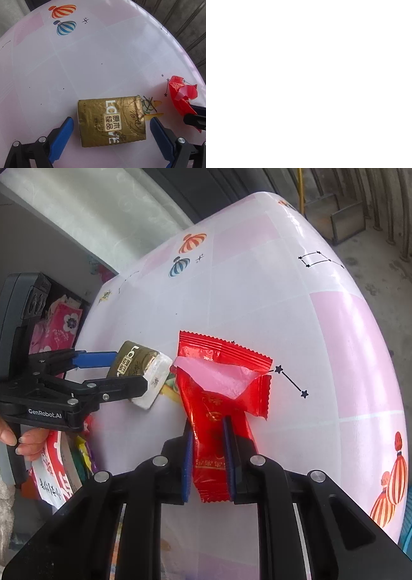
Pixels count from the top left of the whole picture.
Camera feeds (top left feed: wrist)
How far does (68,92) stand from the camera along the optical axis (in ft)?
0.462

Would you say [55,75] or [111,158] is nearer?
[111,158]

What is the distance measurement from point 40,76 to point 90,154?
0.141 m

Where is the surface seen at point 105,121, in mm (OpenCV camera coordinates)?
(2, 39, 103)

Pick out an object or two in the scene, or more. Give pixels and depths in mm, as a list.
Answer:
- red wrapper (180,93): 106 mm
- pink-and-white table (76,53): 157 mm
- gold tissue pack (112,120): 103 mm

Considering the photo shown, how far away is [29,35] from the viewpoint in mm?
175

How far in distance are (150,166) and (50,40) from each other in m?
0.276

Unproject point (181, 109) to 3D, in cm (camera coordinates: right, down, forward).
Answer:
(10.7, 3.3, 11.0)

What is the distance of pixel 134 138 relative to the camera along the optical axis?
0.098 m

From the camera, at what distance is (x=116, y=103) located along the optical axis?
0.359ft

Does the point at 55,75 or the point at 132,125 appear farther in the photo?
the point at 55,75

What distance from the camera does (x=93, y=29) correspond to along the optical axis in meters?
0.171

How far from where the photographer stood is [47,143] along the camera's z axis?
6.7 cm

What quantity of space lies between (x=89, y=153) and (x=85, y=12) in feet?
0.857

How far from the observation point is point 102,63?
5.98 inches

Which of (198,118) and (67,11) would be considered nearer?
(198,118)

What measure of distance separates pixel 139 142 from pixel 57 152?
0.352 ft

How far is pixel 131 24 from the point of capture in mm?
175
